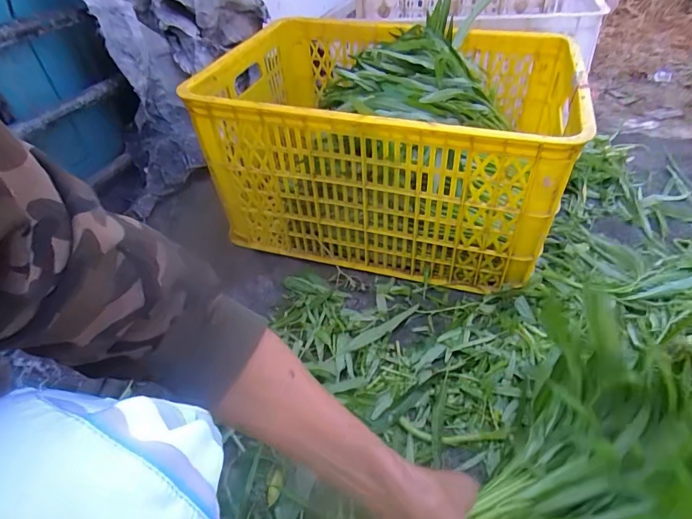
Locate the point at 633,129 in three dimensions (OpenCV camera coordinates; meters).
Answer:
(0.762, -0.345, 1.040)

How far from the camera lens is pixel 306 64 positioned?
93.9 centimetres

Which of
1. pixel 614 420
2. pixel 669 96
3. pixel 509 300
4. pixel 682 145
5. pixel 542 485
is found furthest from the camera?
pixel 669 96

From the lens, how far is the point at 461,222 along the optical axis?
2.082 ft

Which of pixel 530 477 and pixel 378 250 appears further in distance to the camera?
pixel 378 250

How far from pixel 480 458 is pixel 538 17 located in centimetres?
80.9

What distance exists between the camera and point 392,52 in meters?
0.72

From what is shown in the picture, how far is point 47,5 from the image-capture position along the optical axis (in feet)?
2.64

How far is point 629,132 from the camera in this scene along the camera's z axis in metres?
1.02

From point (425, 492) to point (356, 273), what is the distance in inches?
18.10

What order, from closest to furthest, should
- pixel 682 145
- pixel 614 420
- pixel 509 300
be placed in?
1. pixel 614 420
2. pixel 509 300
3. pixel 682 145

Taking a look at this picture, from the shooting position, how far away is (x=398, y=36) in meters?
0.80

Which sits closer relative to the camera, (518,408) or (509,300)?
(518,408)

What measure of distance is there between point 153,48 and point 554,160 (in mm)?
924

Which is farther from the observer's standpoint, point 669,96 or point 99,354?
point 669,96

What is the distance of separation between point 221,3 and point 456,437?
106.8cm

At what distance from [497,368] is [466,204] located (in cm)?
23.9

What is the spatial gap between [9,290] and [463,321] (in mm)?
599

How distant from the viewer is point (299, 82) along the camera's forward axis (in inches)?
38.23

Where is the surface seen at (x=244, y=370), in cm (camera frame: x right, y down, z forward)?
(-7.5, 8.3, 31.9)

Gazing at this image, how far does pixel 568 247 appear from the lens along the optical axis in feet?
2.42

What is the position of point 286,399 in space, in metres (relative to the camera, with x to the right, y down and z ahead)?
(-0.045, 0.106, 0.325)

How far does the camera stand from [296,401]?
1.073 feet
